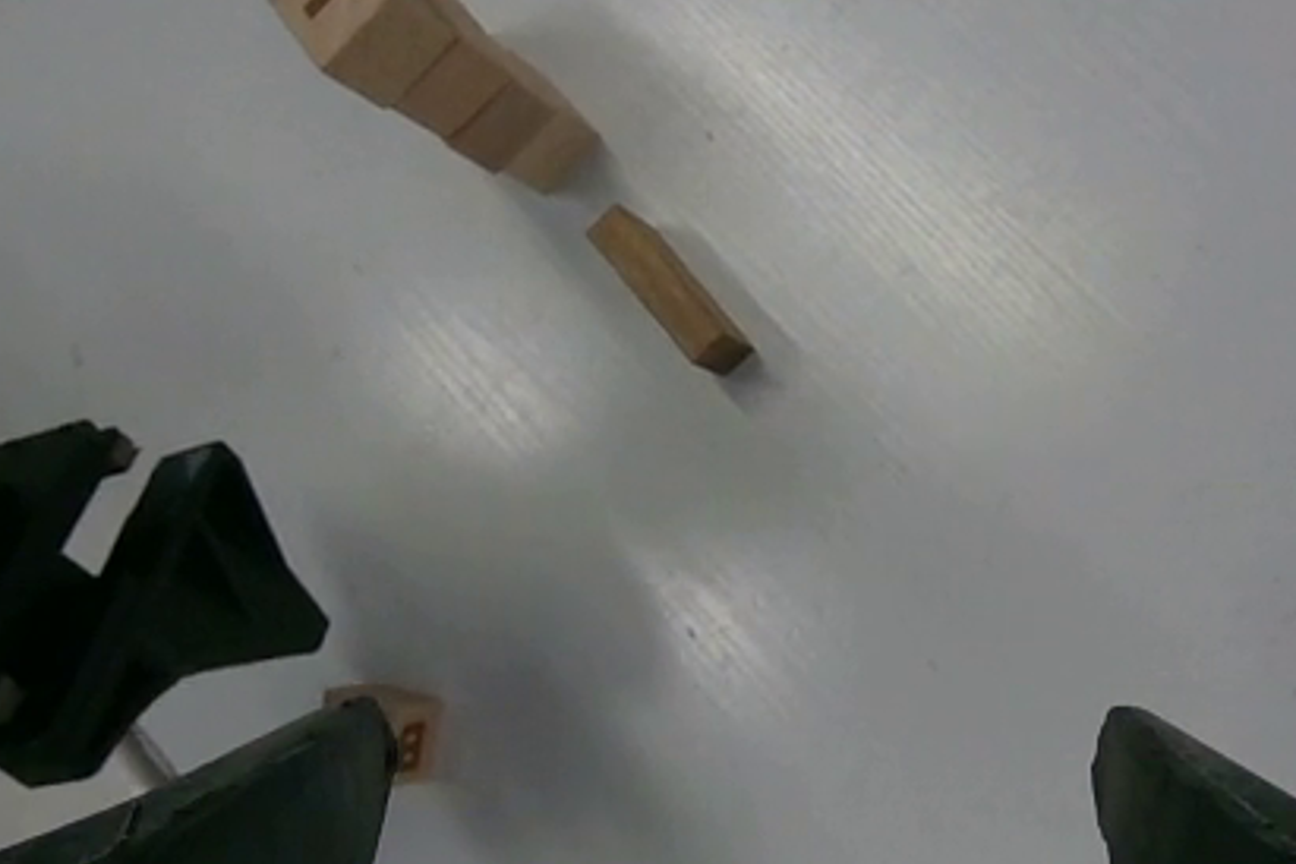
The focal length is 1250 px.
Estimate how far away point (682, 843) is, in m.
0.423
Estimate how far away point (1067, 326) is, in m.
0.385
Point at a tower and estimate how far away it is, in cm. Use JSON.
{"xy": [417, 58], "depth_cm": 34.6}
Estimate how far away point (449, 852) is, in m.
0.451
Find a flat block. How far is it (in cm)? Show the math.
Location: (670, 291)
Endpoints: (603, 212), (733, 367)
Apparent size = √((733 − 603)² + (367 − 212)²) = 202 px
True size ≈ 6.5 cm
Distance from the camera = focal length × true size / apparent size = 1250 × 6.5 / 202 = 40.2 cm
